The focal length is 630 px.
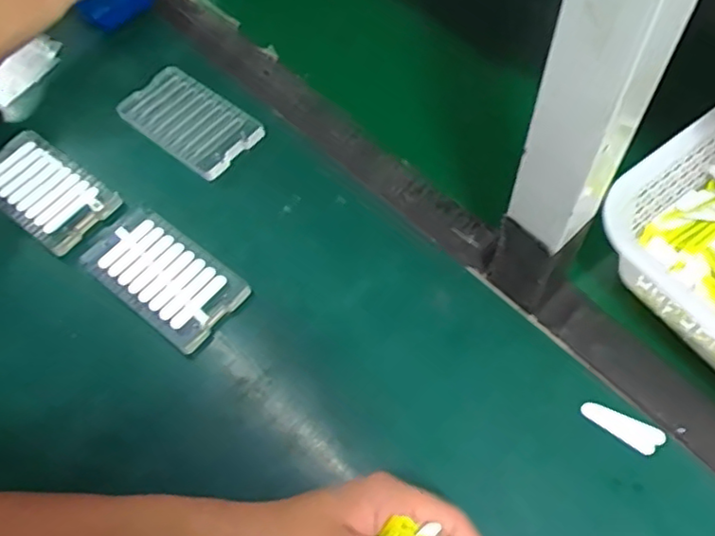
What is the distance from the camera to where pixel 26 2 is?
1.856ft

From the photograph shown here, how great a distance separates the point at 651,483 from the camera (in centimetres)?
39.8

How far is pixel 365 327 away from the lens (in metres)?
0.468

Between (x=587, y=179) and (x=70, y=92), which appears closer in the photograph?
(x=587, y=179)

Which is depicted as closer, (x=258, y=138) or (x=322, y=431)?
(x=322, y=431)

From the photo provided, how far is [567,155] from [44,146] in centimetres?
46.7

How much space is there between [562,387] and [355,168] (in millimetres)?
252

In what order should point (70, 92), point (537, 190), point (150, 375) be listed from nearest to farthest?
point (537, 190), point (150, 375), point (70, 92)

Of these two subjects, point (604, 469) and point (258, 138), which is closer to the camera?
point (604, 469)

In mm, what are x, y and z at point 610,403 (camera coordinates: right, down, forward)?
(174, 94, 420)

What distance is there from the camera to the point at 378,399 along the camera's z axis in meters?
0.436

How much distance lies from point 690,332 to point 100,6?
0.580m

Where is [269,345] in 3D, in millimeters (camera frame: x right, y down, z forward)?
(-65, 57, 470)

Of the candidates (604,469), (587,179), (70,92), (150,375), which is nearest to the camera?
(587,179)

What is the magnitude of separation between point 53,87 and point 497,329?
475 mm

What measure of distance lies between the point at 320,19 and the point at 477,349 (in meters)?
0.640

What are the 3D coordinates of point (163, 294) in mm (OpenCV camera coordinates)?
(-145, 20, 481)

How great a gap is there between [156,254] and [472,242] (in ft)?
0.814

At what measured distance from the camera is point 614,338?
445mm

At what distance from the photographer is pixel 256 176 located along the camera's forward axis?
21.55 inches

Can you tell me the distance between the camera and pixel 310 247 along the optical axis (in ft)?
1.669

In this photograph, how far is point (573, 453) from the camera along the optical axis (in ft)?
1.353

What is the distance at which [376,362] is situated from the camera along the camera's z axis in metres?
0.451
